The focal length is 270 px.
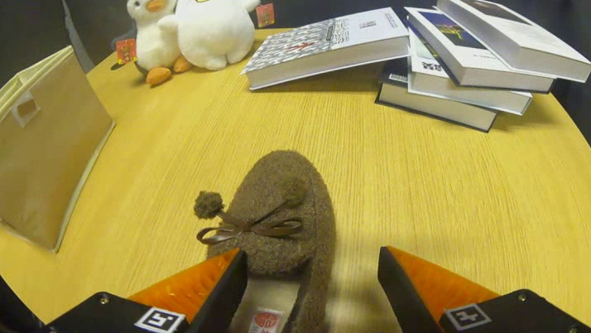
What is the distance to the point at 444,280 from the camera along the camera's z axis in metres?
0.100

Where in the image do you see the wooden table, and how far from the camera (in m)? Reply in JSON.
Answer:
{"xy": [478, 196], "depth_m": 0.213}

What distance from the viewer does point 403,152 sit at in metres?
0.267

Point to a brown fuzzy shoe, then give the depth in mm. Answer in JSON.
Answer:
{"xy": [281, 217], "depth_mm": 184}

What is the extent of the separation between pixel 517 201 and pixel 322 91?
0.987 feet

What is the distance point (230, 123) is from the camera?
344mm

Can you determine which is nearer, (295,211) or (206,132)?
(295,211)

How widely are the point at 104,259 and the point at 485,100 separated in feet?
1.590

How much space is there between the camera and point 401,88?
0.973 feet

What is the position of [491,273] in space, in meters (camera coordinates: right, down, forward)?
(0.160, 0.110, 0.160)

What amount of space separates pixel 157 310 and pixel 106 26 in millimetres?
986

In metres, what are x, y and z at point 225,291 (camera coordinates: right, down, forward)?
(-0.034, 0.069, 0.110)

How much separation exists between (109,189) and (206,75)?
0.965ft

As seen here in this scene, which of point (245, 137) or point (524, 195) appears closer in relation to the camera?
point (524, 195)

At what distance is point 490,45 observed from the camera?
230mm

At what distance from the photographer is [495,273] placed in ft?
0.519

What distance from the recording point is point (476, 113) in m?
0.263

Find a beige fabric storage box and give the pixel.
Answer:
(27, 151)

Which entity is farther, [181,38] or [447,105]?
[181,38]

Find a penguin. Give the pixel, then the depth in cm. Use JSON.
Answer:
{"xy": [151, 26], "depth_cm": 37.3}

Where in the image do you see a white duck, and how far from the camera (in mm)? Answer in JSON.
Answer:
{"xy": [213, 26], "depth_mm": 385}

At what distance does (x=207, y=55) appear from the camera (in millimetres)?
431
